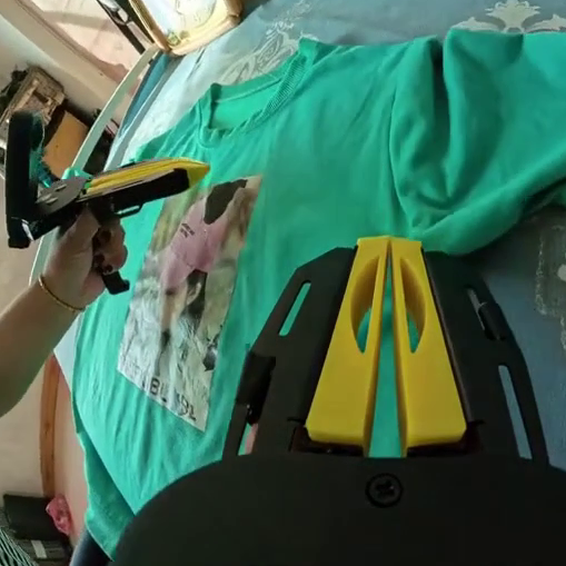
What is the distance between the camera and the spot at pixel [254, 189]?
Roughly 0.314 m.
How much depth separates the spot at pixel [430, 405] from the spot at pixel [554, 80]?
Roughly 0.075 m.
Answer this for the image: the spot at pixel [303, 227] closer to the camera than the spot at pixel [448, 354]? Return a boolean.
False
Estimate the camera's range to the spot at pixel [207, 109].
Roughly 0.463 m.
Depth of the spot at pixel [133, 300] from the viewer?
Roughly 0.425 m.
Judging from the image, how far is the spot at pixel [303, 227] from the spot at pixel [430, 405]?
Roughly 0.208 m.
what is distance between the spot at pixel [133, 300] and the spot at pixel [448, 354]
Roughly 0.435 m.
